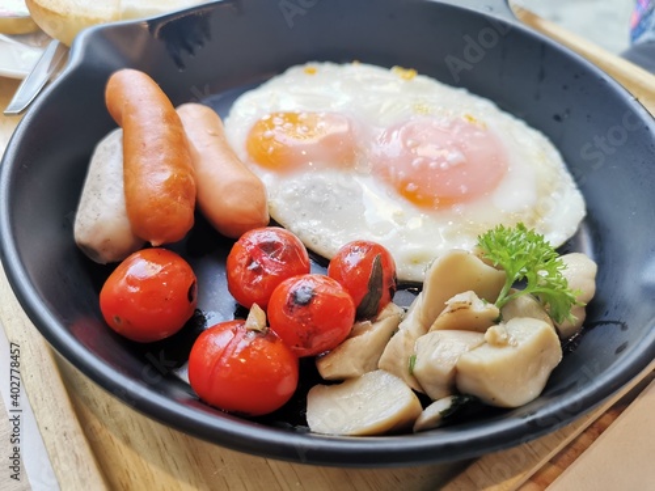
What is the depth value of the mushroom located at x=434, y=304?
29.8 centimeters
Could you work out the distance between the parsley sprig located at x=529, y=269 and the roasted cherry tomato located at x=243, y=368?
9.3 centimeters
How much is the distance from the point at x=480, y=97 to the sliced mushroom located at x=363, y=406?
18.8 centimeters
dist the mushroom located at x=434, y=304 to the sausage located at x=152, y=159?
10.7 centimeters
